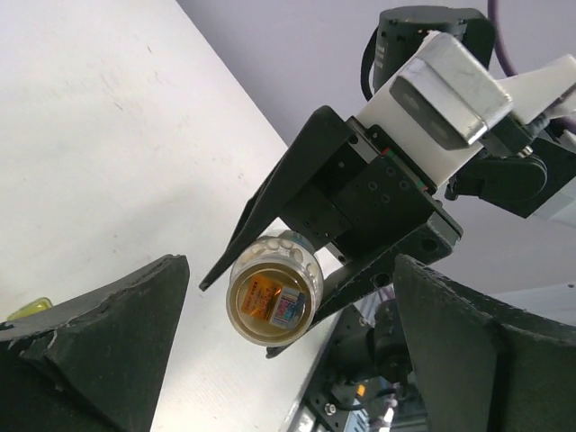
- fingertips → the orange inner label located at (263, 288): 0.7 in
